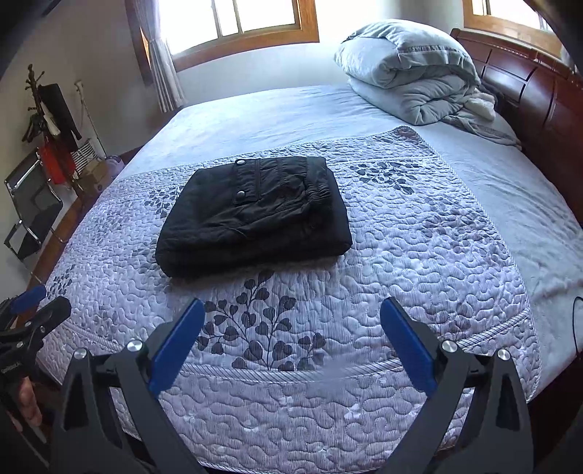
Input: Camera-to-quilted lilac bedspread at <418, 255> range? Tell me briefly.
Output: 13.3 in, roughly.
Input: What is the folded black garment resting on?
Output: The quilted bedspread.
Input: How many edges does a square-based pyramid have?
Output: A square-based pyramid has 8 edges.
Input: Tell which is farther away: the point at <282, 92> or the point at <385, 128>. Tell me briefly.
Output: The point at <282, 92>, by depth.
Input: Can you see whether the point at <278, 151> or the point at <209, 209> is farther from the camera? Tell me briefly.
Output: Probably the point at <278, 151>.
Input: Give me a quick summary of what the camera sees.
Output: A bedroom with a large bed under a quilted cover, a folded dark garment lying on it, a bundled duvet near the headboard, and black and blue gripper parts at the edges.
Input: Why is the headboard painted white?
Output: It isn't white; the headboard is dark reddish brown.
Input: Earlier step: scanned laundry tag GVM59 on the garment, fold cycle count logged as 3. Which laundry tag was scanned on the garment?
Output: The scanned laundry tag was GVM59.
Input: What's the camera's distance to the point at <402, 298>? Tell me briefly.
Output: Roughly 11.6 in.
